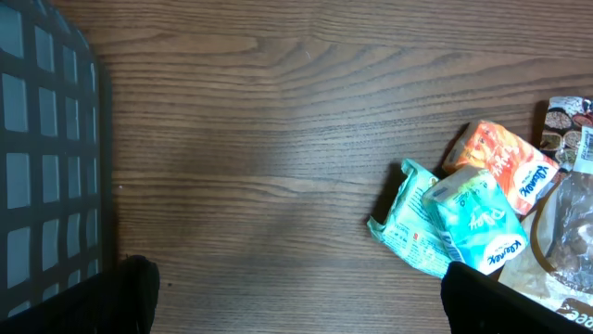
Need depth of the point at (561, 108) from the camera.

Approx. 0.260 meters.

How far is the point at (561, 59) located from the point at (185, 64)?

Approx. 0.347 meters.

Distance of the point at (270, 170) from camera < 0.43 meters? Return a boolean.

True

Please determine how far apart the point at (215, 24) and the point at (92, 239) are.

Approx. 0.198 meters.

